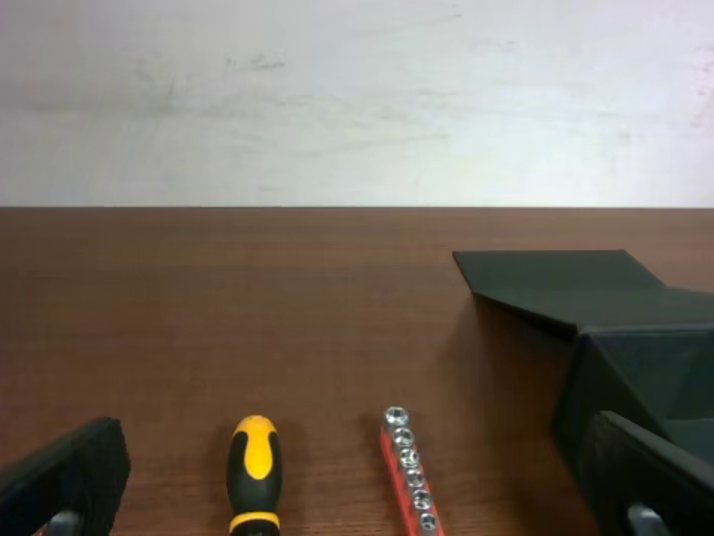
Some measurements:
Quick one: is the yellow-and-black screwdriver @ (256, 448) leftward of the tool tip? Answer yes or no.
yes
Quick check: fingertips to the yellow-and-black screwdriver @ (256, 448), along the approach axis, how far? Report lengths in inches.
4.9in
